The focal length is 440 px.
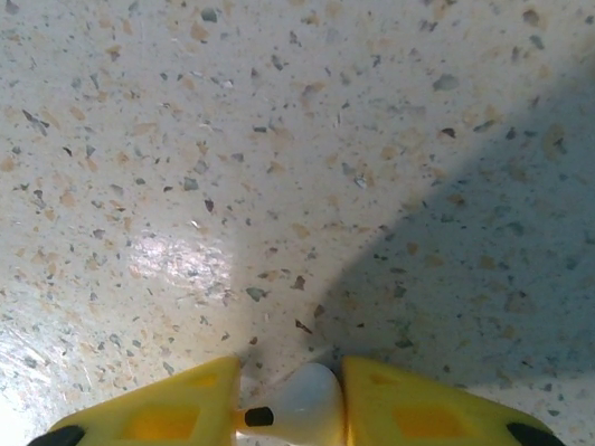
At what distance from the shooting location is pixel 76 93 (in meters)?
0.09

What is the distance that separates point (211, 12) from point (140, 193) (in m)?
0.04

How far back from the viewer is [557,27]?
0.217 feet

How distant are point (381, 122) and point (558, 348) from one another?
0.175 ft

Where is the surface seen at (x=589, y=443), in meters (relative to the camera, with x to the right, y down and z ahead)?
(0.057, 0.043, 0.087)

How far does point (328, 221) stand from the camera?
0.276ft

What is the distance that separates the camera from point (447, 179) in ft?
0.25

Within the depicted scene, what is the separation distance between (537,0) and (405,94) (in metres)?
0.02

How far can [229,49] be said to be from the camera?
78 mm

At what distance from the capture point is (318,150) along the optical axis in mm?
80

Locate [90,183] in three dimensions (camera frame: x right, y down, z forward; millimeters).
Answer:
(-45, -8, 93)

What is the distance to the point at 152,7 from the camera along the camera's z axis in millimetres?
78

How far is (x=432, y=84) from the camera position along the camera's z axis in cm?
7.2

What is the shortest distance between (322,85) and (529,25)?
0.03m

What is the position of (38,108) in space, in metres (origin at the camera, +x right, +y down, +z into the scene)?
(-0.055, -0.024, 0.090)

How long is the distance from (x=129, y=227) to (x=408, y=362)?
0.07 m

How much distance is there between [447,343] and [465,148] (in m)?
0.04

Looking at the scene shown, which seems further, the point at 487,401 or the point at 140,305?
the point at 140,305

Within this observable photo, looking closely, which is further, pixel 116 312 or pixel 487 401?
pixel 116 312

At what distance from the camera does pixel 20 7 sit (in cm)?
8.4

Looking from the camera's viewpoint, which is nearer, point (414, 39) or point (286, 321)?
point (414, 39)
